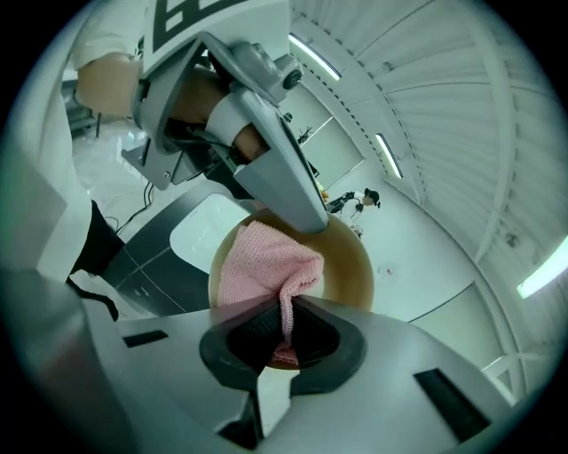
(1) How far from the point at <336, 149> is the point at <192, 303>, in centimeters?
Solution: Approx. 457.3 centimeters.
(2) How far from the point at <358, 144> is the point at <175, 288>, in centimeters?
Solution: Approx. 472.2 centimeters.
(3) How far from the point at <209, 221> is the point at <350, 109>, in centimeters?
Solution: Approx. 419.0 centimeters.
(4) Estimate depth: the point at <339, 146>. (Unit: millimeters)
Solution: Approx. 3546 millimeters.
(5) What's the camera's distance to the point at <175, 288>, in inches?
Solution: Approx. 11.7 inches.
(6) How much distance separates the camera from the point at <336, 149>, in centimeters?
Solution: Approx. 360.7 centimeters.
